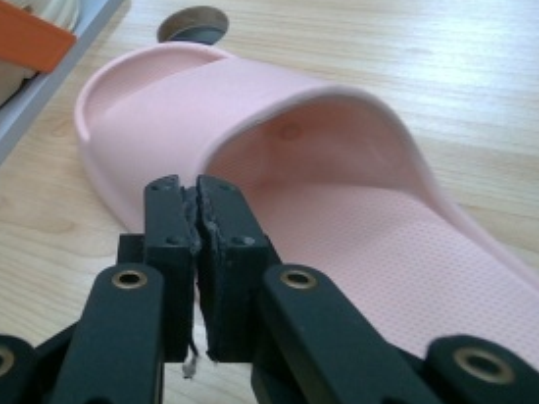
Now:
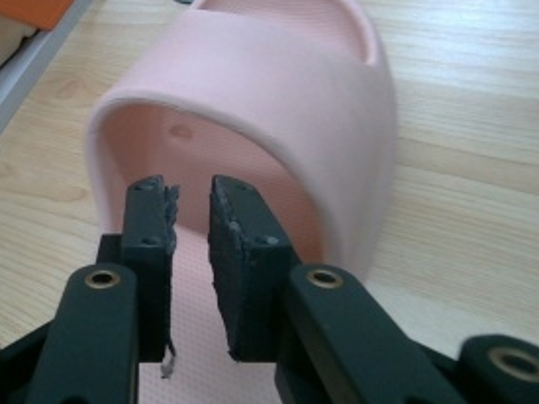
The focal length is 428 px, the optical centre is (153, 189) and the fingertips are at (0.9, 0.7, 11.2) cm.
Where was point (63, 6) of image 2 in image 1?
[62, 51]
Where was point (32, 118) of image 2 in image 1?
[28, 154]
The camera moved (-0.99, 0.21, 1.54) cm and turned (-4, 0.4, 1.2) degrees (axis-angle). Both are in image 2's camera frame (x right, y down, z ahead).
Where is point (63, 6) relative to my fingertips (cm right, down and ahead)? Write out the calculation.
Match in image 1: (62, 51)
Lens distortion: small
Corrected for the turn = (62, 51) rotated by (4, -0.4, -1.2) degrees = (53, 19)
Disparity in y = 19 - 6 = 13 px
Pixels from centre = 19 - 189 = -170 px
Depth = (focal length · move down - pixels from centre · move ahead) / disparity = (428 · 0.21 - (-170) · 1.54) / 13 = (89.88 - (-261.8)) / 13 = 351.68 / 13 = 27.1 cm
Right of the camera ≈ -5.8 cm
Down from the camera ≈ -11.7 cm
Offset = (right, down, depth) - fingertips = (-5.8, -11.7, 27.1) - (0.9, 0.7, 11.2) = (-6.7, -12.4, 15.9) cm
Between the fingers? no
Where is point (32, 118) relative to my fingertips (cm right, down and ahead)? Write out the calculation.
Match in image 1: (28, 154)
Lens distortion: small
Corrected for the turn = (28, 154) rotated by (4, -0.4, -1.2) degrees = (23, 126)
Disparity in x = 23 - 32 = -9 px, too small to triangulate
Depth by eye ≈ 24.6 cm
Right of the camera = (x - centre x) · depth / focal length = (32 - 153) · 24.6 / 428 = -7.0 cm
Down from the camera = (y - centre y) · depth / focal length = (118 - 189) · 24.6 / 428 = -4.1 cm
Offset = (right, down, depth) - fingertips = (-7.0, -4.1, 24.6) - (0.9, 0.7, 11.2) = (-7.9, -4.8, 13.4) cm
Between the fingers? no
